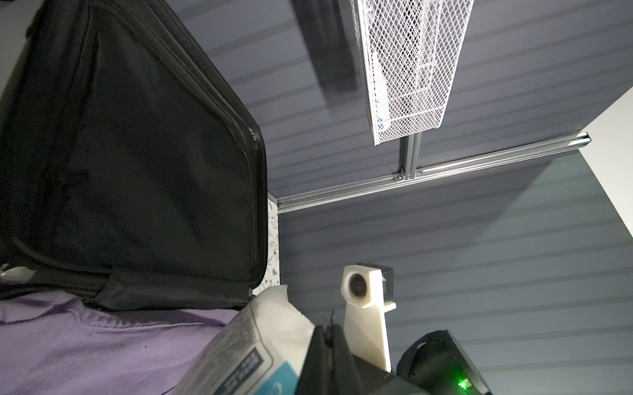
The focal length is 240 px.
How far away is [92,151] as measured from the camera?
0.232 meters

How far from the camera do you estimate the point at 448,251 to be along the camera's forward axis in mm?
688

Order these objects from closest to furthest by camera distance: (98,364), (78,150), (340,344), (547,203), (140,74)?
(340,344), (98,364), (78,150), (140,74), (547,203)

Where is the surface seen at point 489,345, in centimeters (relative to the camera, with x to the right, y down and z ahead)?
(43.5, 34.8, 58.6)

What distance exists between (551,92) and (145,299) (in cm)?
79.5

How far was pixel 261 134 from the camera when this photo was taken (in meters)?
0.574

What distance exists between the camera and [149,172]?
288 mm

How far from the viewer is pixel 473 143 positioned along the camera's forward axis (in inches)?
26.23

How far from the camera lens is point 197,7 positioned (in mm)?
339

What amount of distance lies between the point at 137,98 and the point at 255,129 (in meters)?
0.261

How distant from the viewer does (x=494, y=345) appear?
583 mm

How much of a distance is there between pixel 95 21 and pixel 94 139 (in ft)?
0.411

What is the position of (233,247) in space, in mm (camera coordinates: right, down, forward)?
(-137, 79, 412)

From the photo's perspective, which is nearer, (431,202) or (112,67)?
(112,67)

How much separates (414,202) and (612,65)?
0.488 meters

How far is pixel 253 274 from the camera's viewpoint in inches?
17.53

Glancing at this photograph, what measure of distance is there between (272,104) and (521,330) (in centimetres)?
77.3

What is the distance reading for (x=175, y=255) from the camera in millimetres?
294

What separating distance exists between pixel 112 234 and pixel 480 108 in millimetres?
685

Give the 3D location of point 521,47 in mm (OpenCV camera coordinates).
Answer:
(363, -248, 415)

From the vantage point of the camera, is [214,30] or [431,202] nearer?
[214,30]

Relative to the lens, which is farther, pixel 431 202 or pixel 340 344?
pixel 431 202

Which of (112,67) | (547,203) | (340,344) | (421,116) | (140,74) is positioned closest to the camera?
(340,344)
